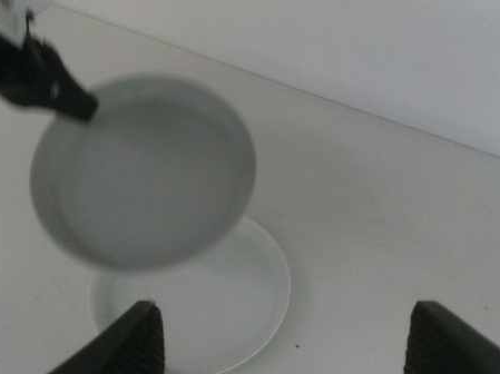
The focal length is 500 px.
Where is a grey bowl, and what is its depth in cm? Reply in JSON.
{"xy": [145, 173], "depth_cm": 44.4}
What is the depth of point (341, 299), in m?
0.493
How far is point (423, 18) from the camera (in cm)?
55.6
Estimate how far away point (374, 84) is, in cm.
64.4
